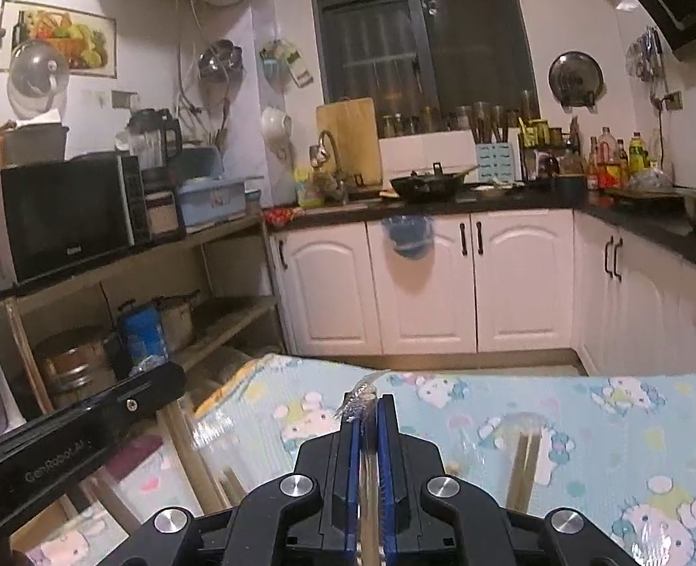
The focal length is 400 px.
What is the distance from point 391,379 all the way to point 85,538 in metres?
0.483

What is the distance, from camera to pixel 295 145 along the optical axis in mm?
2143

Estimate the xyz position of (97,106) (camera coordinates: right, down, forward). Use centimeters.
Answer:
(-96.2, -68.7, 121.1)

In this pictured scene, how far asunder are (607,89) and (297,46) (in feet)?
5.555

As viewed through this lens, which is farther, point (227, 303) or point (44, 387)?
point (227, 303)

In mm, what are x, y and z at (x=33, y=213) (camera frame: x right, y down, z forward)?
(-710, -168, 692)

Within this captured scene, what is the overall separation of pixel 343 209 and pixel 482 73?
112.5cm

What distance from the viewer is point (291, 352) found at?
1.806 m

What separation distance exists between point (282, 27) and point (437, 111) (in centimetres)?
103.6

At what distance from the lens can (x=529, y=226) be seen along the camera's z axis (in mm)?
1419

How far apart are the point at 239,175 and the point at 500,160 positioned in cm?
131.2

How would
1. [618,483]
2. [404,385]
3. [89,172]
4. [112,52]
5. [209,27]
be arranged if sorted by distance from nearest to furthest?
1. [618,483]
2. [404,385]
3. [89,172]
4. [112,52]
5. [209,27]

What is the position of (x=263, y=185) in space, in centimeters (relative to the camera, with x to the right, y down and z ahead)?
(-40.6, -46.8, 186.1)

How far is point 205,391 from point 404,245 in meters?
0.910

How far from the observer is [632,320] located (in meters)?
0.860

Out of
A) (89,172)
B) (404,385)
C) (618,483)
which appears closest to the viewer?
(618,483)

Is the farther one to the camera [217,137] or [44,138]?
[217,137]

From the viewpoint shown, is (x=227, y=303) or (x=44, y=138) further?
(x=227, y=303)

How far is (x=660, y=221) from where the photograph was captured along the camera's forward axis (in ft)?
2.275

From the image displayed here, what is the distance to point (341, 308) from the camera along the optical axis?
173.1cm

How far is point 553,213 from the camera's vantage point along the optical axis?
1381 mm

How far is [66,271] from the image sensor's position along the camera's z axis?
2.592ft

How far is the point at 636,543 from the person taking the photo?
0.221 m
